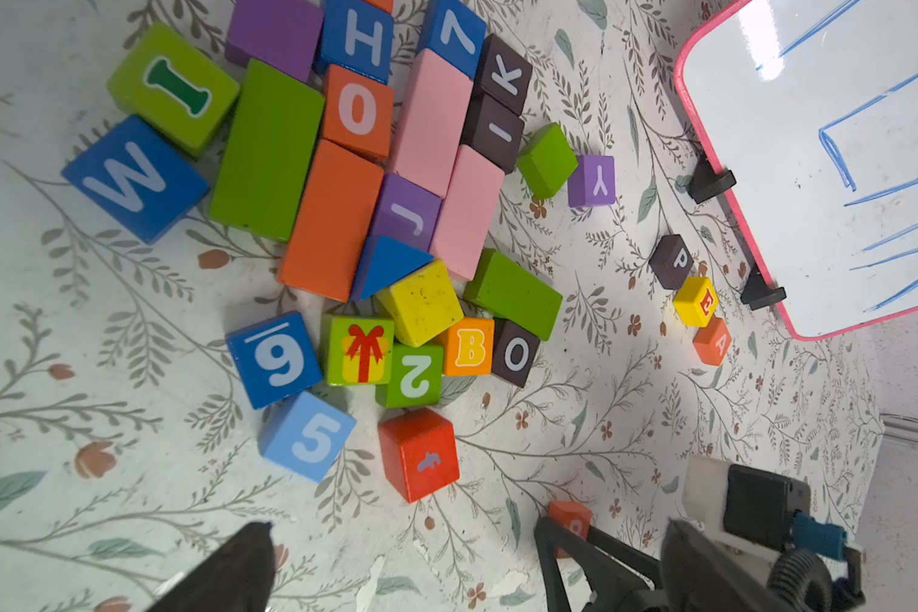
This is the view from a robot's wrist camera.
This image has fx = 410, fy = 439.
How far must you still advance to be level with the green block at pixel (167, 84)?
A) 51 mm B) 95 mm
Answer: B) 95 mm
is it lined up with the pink bar at pixel (430, 123) within 43 mm or not
A) No B) Yes
Answer: A) No
distance from camera to the pink bar at pixel (430, 123)?
A) 42 mm B) 71 mm C) 119 mm D) 200 mm
Answer: D) 200 mm
Determine the vertical component, in the gripper camera image, of the green block at pixel (167, 84)'s offset from the gripper's pointing line.
A) down 90 mm B) up 90 mm
Answer: B) up 90 mm
